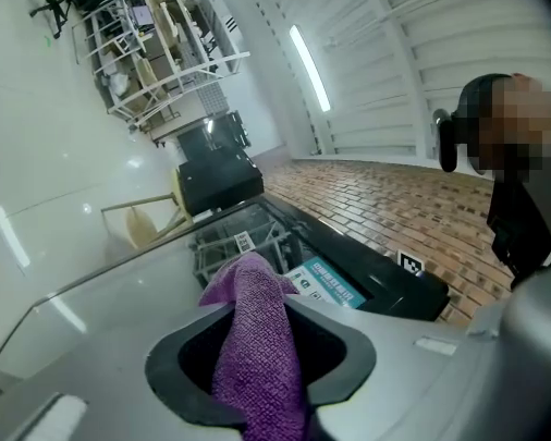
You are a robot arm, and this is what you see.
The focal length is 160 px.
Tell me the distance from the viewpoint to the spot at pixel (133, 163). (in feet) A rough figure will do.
5
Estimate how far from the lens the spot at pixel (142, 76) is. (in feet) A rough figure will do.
4
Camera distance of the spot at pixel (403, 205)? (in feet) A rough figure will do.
3
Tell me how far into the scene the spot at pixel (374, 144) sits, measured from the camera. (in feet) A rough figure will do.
6
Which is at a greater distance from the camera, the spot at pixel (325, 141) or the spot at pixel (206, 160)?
spot at pixel (325, 141)
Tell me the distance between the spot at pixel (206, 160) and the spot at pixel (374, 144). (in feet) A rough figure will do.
7
